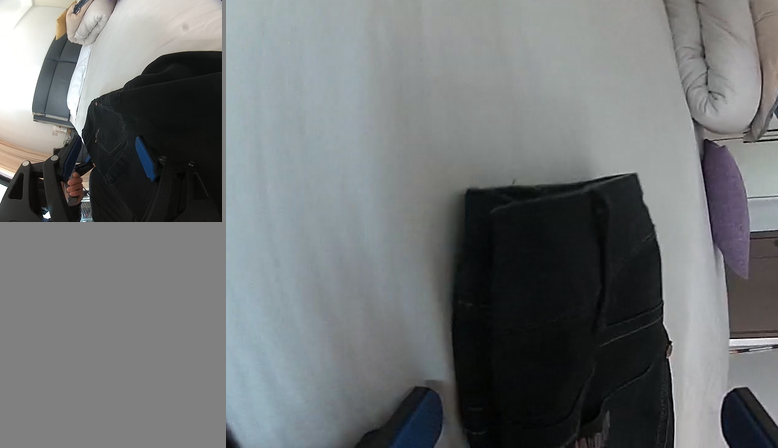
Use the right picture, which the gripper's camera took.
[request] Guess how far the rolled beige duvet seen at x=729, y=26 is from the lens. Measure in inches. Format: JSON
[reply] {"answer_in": 31}
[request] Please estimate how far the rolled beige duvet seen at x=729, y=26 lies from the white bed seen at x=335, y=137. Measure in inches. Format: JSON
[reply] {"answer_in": 41}
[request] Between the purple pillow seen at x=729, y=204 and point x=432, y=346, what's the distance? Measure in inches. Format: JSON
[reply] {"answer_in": 45}
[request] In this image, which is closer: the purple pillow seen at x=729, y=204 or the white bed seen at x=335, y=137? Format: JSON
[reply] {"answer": "white bed"}
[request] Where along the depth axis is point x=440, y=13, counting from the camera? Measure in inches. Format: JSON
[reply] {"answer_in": 6}
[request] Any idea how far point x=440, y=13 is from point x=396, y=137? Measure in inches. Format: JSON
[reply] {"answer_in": 3}
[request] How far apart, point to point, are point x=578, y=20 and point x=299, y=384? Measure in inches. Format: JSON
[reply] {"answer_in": 13}
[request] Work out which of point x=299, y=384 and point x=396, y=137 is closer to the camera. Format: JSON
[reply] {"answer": "point x=299, y=384"}
